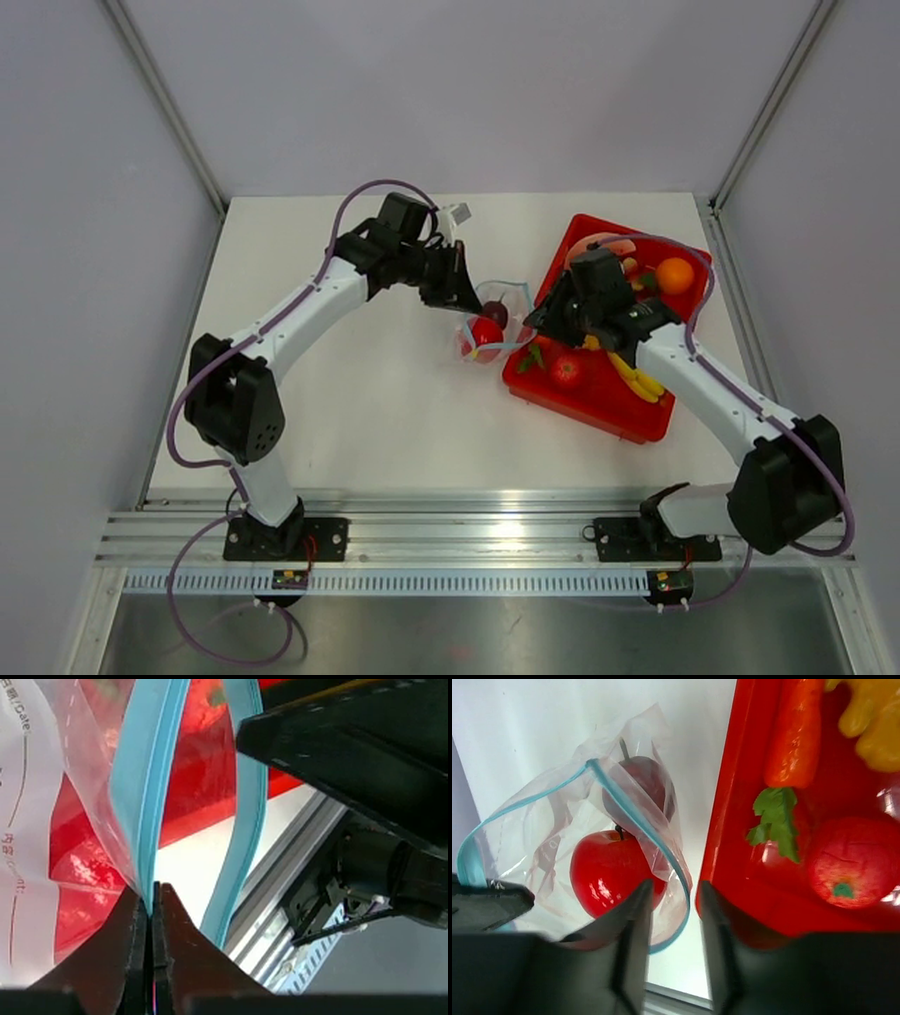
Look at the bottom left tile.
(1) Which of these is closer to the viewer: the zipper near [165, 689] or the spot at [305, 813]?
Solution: The zipper near [165, 689].
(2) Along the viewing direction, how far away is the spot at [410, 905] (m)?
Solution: 0.512 m.
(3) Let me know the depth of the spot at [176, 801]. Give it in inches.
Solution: 12.3 in.
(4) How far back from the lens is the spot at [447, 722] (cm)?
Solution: 18.1 cm.
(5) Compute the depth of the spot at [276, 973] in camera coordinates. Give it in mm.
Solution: 553 mm.
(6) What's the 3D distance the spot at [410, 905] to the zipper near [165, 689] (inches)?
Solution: 17.2 in.
